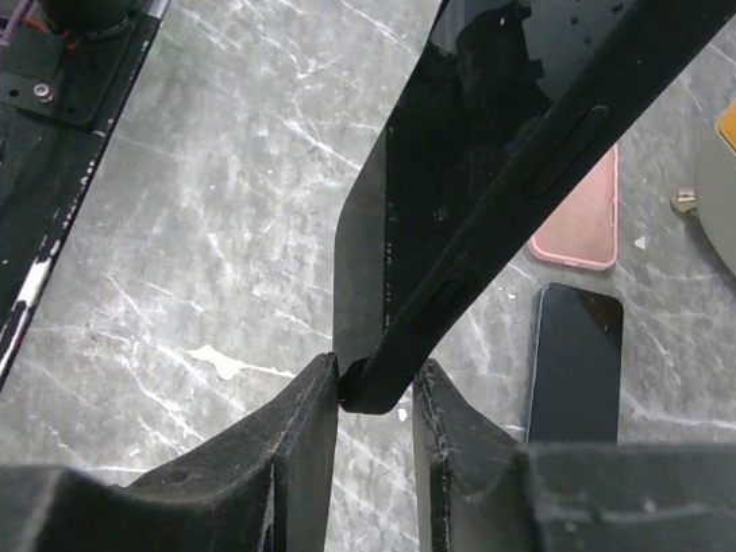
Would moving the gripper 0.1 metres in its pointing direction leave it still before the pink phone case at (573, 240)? yes
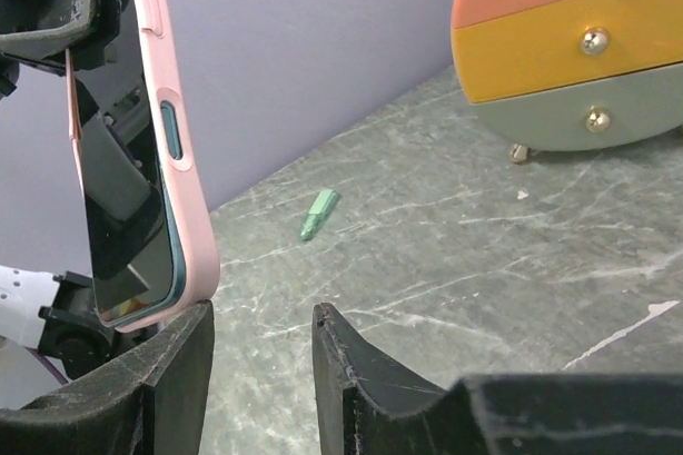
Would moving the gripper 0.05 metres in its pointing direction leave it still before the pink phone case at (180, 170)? no
